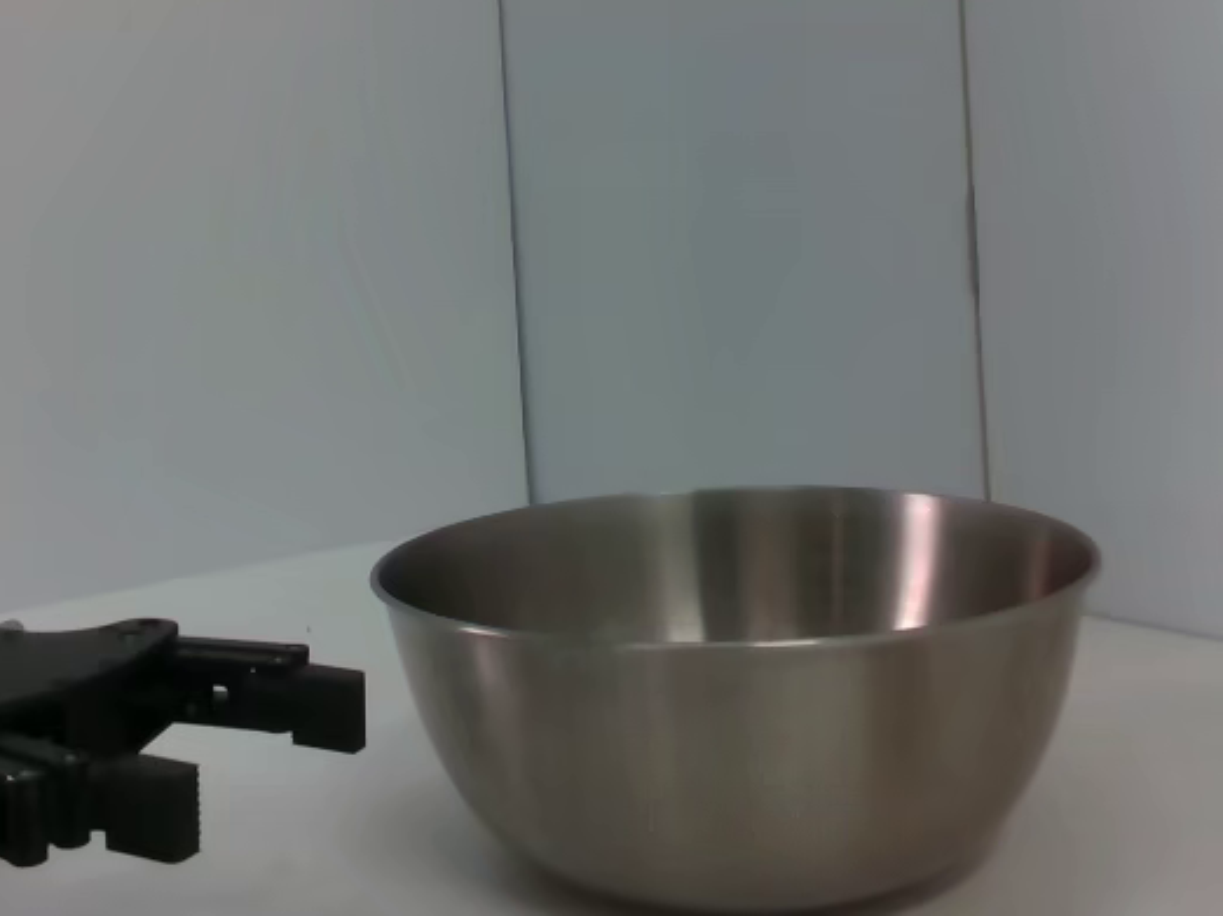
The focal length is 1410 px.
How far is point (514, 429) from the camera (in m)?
1.04
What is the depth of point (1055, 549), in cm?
44.1
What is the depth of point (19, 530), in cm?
85.0
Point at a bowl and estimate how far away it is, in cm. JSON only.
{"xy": [711, 699], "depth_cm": 35.8}
